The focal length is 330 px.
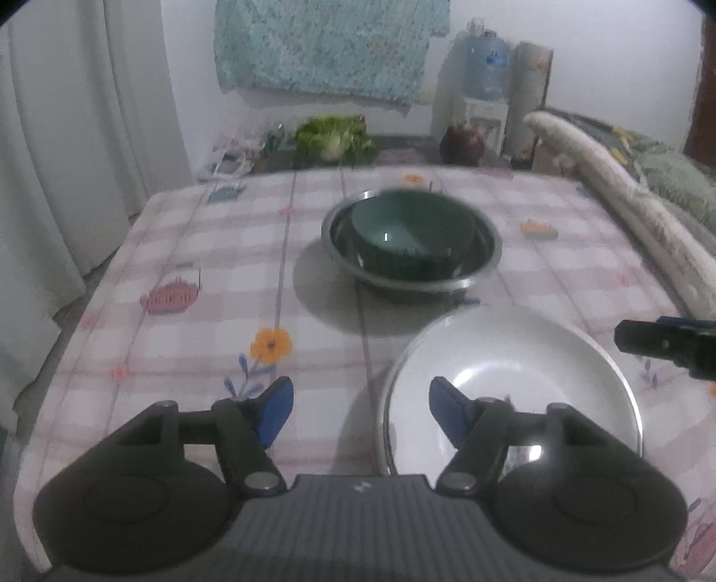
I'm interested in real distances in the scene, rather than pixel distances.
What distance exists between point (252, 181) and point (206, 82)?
63.46 inches

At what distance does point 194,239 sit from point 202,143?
1573 millimetres

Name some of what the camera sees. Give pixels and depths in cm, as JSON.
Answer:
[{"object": "white plate", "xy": [515, 385], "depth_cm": 23.5}, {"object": "steel bowl", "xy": [485, 264], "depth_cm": 27.3}, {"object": "green bowl", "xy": [411, 237], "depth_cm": 35.1}, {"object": "checked table", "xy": [188, 340], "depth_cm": 27.3}]

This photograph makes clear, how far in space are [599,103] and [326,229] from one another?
246.9 centimetres

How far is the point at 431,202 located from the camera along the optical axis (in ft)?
1.082

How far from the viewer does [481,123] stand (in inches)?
64.50

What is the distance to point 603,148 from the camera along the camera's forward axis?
1.776ft

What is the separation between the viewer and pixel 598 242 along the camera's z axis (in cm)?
38.6

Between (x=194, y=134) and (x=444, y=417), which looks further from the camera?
(x=194, y=134)

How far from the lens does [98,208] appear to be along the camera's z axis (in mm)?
1072

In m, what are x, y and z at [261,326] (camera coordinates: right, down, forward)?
(-0.088, 0.019, 0.286)

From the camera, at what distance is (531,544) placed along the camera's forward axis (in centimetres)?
3.8

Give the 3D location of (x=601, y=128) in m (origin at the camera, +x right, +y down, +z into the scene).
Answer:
(0.706, -0.517, 0.687)

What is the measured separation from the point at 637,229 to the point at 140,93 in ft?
6.182

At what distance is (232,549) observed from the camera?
4.0cm

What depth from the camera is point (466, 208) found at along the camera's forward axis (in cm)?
33.7

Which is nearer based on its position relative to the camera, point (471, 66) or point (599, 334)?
point (599, 334)
